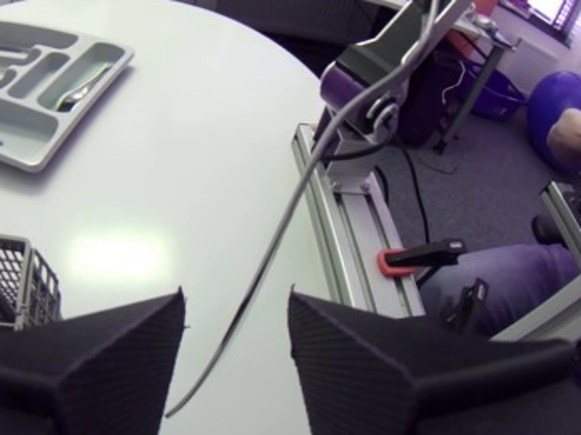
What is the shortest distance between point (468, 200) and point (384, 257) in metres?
1.591

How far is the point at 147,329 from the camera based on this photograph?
0.071 metres

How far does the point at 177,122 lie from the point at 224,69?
6.77 inches

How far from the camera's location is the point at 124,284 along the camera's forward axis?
0.327 meters

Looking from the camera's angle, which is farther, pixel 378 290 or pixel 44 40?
pixel 44 40

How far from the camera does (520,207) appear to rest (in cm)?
187.2

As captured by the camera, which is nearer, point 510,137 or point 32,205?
point 32,205

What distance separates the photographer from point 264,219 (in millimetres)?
424

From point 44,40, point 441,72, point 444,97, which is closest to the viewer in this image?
point 44,40

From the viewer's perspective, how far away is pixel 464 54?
1573 mm

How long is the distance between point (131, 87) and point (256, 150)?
217 millimetres

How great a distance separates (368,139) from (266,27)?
209.6cm

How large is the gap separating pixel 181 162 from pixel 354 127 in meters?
0.208

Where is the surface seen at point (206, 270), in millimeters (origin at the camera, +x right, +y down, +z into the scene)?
(-82, 53, 363)

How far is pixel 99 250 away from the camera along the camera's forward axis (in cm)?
33.8

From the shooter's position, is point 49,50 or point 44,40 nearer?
point 49,50

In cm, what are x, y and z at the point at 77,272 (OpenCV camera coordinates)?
(-20.0, 5.5, 31.7)

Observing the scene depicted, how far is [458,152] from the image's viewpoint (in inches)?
78.68

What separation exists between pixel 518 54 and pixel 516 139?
0.769m

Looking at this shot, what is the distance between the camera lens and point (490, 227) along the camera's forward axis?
1.679 m

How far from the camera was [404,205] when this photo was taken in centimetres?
158.0

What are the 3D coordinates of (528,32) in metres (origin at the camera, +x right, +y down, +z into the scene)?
(2.026, -1.457, 2.393)

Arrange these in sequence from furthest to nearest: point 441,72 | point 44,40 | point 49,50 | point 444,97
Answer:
1. point 444,97
2. point 441,72
3. point 44,40
4. point 49,50
